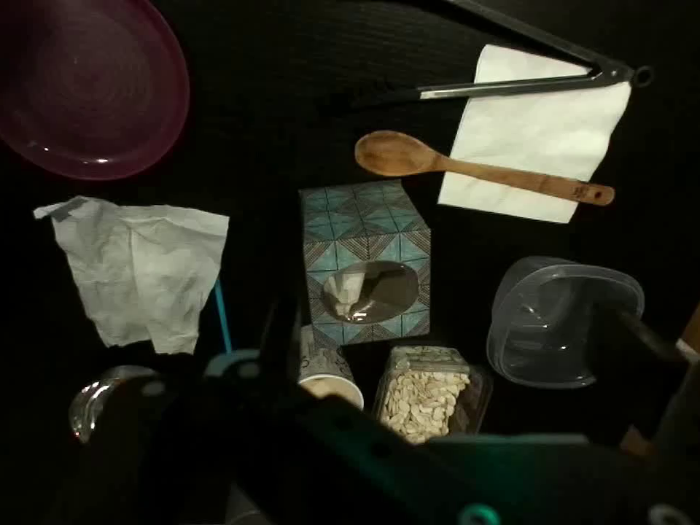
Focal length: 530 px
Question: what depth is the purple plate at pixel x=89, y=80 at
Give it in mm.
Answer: about 485 millimetres

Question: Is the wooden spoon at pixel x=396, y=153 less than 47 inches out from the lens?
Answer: yep

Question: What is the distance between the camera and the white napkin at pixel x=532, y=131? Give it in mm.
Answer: about 565 millimetres

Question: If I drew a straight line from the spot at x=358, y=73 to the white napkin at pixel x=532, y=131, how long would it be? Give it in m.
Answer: about 0.195 metres

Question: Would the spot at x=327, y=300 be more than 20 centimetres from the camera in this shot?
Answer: yep

